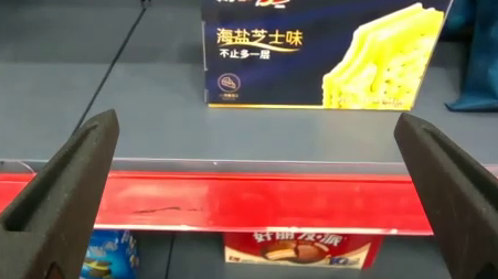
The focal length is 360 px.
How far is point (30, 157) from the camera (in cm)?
24.9
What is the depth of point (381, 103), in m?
0.278
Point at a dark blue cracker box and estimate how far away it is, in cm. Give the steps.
Location: (330, 35)
Edge pixels: (203, 22), (442, 27)
Span in the image = sqrt((442 - 203)^2 + (27 - 22)^2) = 239 px
Actual span ≈ 15.9 cm
Depth = focal length * actual span / span in the image = 360 * 15.9 / 239 = 23.9 cm
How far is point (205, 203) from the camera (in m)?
0.240
